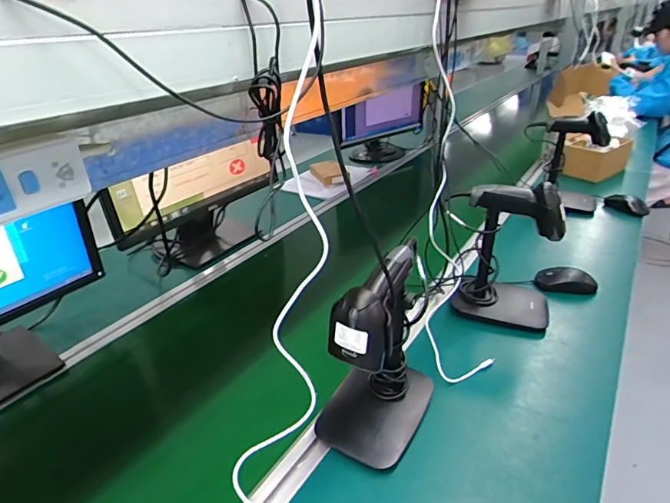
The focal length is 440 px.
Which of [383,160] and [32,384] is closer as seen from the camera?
[32,384]

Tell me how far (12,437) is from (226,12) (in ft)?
2.89

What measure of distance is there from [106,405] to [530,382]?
0.84 meters

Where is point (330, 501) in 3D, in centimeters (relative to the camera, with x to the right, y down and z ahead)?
(-0.6, 29.2, 50.8)

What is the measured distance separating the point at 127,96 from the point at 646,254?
264.8 centimetres

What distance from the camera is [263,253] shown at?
3.449ft

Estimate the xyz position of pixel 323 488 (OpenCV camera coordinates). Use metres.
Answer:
(-0.013, 0.282, 0.519)

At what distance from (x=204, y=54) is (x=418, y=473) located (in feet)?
1.66

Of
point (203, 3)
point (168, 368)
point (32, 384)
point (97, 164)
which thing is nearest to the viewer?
point (203, 3)

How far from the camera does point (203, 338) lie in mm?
1049

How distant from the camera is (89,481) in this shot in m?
0.90

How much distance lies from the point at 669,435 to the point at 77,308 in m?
1.87

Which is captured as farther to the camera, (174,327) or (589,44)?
(589,44)

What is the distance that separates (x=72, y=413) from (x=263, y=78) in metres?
0.86

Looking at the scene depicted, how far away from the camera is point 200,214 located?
1105mm

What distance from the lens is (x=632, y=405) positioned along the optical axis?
1558mm

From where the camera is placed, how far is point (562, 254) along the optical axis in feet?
3.11

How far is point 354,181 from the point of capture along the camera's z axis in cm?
159.5

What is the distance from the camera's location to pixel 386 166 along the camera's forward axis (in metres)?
1.63

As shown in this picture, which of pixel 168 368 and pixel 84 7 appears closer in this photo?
pixel 84 7

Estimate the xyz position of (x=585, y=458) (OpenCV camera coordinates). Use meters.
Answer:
(0.323, 0.266, 0.561)

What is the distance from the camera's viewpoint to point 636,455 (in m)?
1.54

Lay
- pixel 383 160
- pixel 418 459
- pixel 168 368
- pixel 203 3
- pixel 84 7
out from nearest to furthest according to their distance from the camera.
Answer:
1. pixel 84 7
2. pixel 203 3
3. pixel 418 459
4. pixel 168 368
5. pixel 383 160
